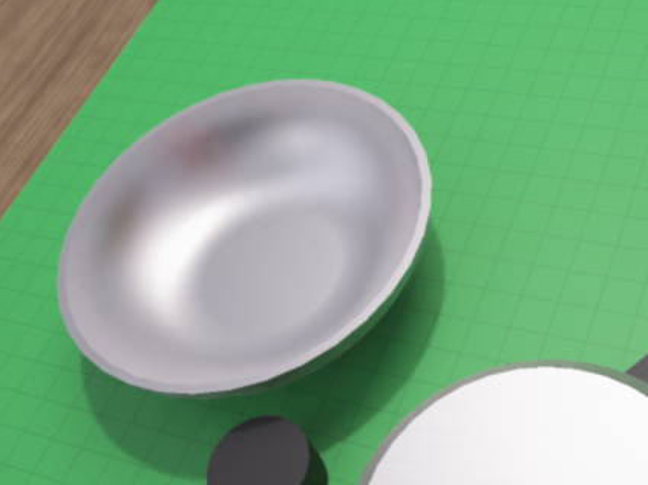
Estimate the camera's range to the surface at <448, 156>. Use cm. Digits only.

37.4

Estimate the camera's range to the surface at <615, 133>. Use cm. Digits only.

35.5

Estimate the camera's range to the cap at <267, 478>. Use cm. Digits only.

29.4

Estimate the camera's range to the bowl at <245, 239>. Use cm. Digits only.

37.5

Estimate the camera's range to the surface at <36, 470>. Use cm. Digits only.

34.7

Estimate the camera's range to the surface at <253, 166>. Use cm. Digits only.

38.7

What is the distance between the camera and the surface at <389, 421>, in cm? Digits only.

31.4

What distance separates the surface at <336, 412> from the camera, in cm? Digits only.

32.2

